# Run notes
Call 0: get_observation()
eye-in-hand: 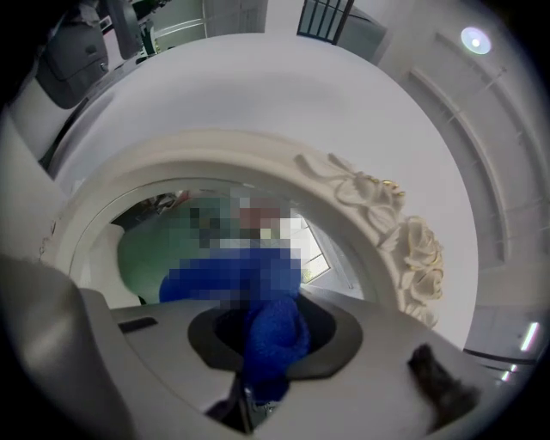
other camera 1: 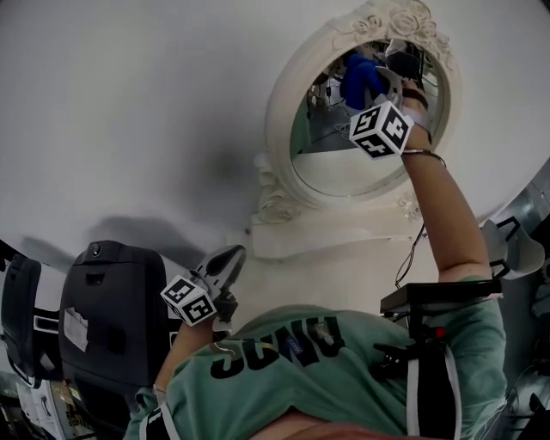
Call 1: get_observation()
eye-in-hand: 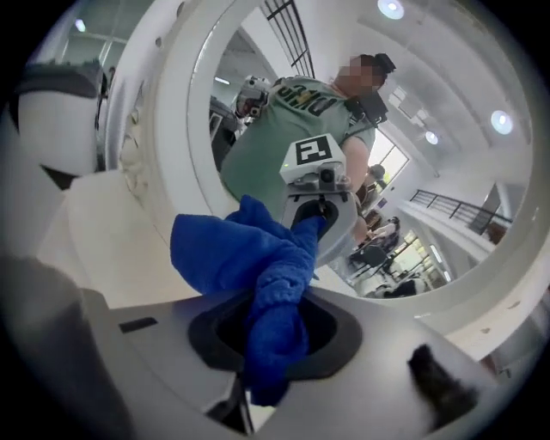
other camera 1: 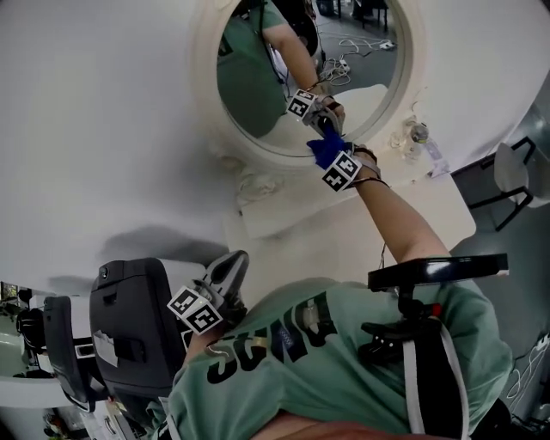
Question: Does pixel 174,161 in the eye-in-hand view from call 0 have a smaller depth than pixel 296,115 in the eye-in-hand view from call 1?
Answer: yes

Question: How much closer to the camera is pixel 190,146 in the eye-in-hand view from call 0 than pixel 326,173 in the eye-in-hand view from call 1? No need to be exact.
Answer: 0.05 m

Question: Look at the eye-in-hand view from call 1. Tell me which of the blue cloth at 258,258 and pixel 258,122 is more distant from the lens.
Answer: pixel 258,122

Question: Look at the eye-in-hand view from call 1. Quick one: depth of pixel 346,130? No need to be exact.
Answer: 0.43 m

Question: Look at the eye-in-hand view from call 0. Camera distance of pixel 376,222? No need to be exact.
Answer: 0.10 m

